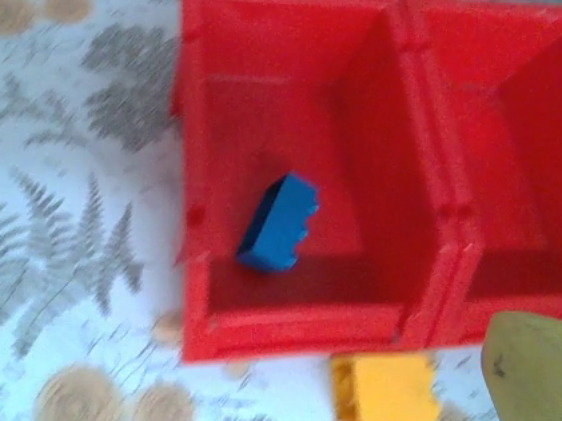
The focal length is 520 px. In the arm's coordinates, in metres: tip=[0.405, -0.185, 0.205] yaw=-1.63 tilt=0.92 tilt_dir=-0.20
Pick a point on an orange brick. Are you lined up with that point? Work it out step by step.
Orange brick: at (385, 389)
Going straight down, the gripper lands at: (154, 386)
Error right in the image ≈ 0.106 m
Error up in the image ≈ -0.003 m
Image right, in the arm's axes = (cos(yaw), sin(yaw)) = (cos(-1.63), sin(-1.63)) = (-0.059, -0.998)
Image up, in the arm's axes = (-sin(yaw), cos(yaw)) = (0.998, -0.059)
Move = error right * image right + error up * image up = 0.106 * (-0.059, -0.998) + (-0.003) * (0.998, -0.059) = (-0.009, -0.106) m
Goal = tip + move = (0.405, -0.185) + (-0.009, -0.106) = (0.396, -0.291) m
Distance to move = sqrt((-0.009)^2 + (-0.106)^2) = 0.106 m
Lined up (within 0.02 m)? 0.106 >= 0.02, so no
